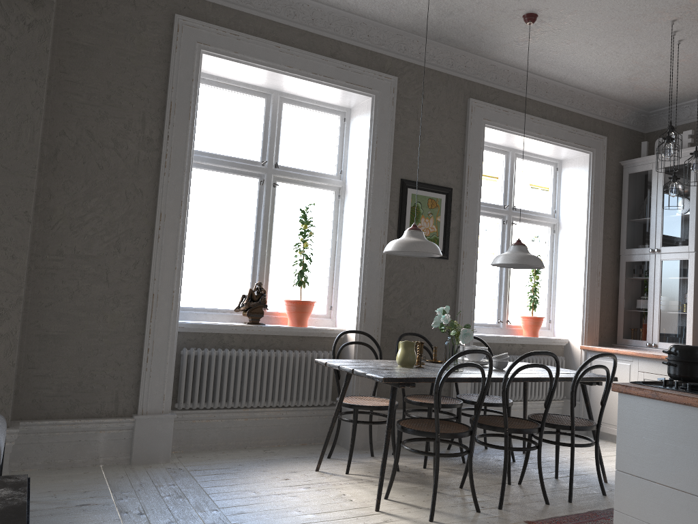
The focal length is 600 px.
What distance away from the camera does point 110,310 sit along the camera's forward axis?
12.6ft

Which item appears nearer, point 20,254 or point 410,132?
point 20,254

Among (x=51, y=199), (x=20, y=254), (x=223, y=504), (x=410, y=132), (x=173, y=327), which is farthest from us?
(x=410, y=132)

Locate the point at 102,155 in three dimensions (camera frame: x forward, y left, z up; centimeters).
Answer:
(385, 174, 68)

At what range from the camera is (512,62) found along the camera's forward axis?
17.3 ft

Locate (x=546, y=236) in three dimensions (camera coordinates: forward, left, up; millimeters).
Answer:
(11174, -3170, 473)

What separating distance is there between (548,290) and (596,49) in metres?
2.44

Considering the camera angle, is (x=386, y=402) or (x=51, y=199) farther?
(x=386, y=402)

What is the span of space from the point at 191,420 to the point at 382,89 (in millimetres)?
2907

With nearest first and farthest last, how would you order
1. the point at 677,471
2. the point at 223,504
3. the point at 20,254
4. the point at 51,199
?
the point at 677,471 < the point at 223,504 < the point at 20,254 < the point at 51,199

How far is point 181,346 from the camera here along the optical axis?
4266 millimetres

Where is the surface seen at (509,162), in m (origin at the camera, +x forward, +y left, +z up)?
(6.04, -1.35, 1.00)

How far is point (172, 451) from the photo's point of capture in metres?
4.18

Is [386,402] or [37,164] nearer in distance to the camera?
[37,164]

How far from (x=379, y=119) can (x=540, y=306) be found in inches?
283

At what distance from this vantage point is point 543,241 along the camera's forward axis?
11.1m

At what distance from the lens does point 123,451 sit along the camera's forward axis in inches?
151

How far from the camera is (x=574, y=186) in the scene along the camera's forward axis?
6192mm

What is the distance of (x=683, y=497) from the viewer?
2262 mm

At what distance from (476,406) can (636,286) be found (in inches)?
130

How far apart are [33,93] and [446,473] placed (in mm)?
3510

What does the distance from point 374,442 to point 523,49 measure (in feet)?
11.2

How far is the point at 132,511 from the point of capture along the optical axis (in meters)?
3.05
